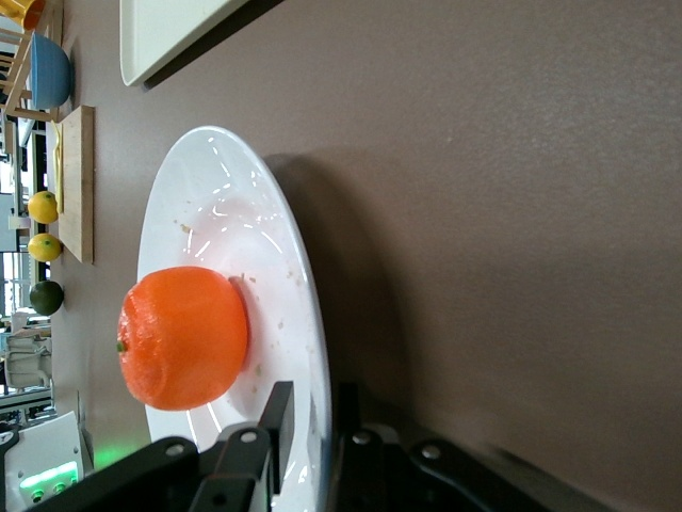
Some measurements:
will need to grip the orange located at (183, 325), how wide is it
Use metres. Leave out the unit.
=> 0.064
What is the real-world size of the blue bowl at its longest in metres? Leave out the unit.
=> 0.118
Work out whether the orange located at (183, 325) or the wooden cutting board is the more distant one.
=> wooden cutting board
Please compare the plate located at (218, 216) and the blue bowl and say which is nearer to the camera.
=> plate
